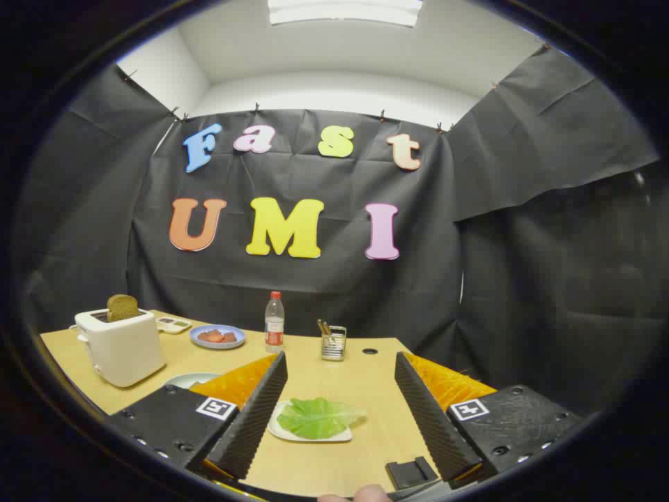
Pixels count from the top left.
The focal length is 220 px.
What's the camera depth reading for point (430, 400)? -> 0.075 m
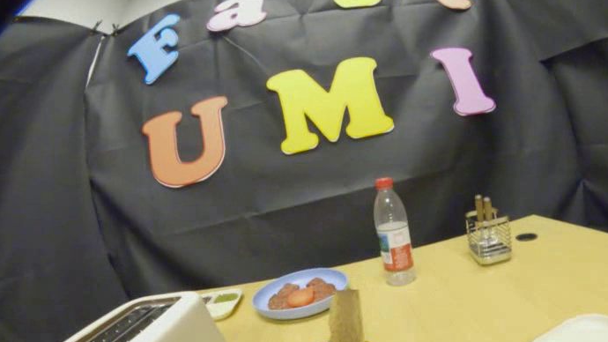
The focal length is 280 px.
What's the camera depth reading for point (259, 259)? -> 0.826 m
